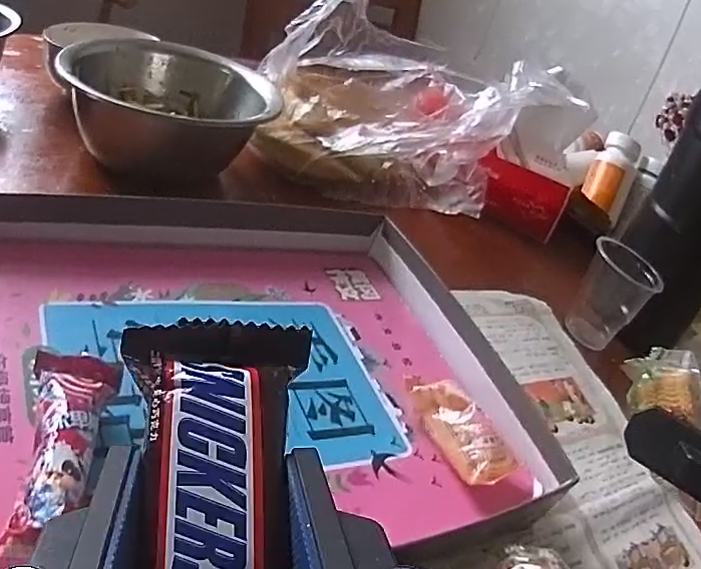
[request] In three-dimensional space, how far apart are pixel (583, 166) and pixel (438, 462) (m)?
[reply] Roughly 0.532 m.
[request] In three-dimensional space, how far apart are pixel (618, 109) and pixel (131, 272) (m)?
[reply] Roughly 0.910 m.
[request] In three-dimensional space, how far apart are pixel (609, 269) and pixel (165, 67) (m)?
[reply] Roughly 0.387 m.
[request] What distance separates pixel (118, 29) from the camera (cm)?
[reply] The camera is 52.5 cm from pixel (118, 29).
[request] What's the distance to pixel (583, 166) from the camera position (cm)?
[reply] It's roughly 71.3 cm from the lens.
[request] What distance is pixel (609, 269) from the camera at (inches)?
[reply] It's 17.5 in away.
